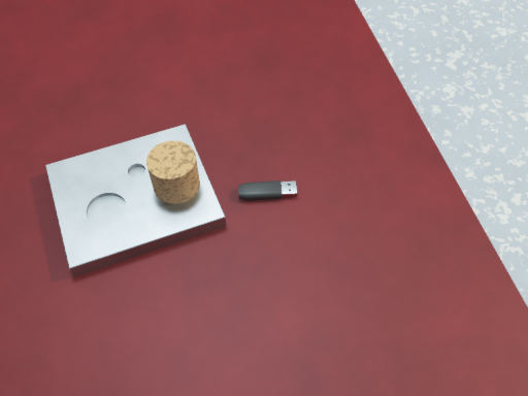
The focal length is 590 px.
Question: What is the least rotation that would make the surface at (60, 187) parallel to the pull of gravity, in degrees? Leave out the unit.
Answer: 90

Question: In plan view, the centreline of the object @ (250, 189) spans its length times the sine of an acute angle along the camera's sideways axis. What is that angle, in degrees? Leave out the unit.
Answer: 87

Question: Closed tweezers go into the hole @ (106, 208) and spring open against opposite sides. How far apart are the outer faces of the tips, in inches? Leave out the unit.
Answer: 1

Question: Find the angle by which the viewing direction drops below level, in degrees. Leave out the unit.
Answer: 55

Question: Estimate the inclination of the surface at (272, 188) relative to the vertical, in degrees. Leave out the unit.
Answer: 88

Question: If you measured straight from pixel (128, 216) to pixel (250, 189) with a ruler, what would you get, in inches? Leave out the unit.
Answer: 4

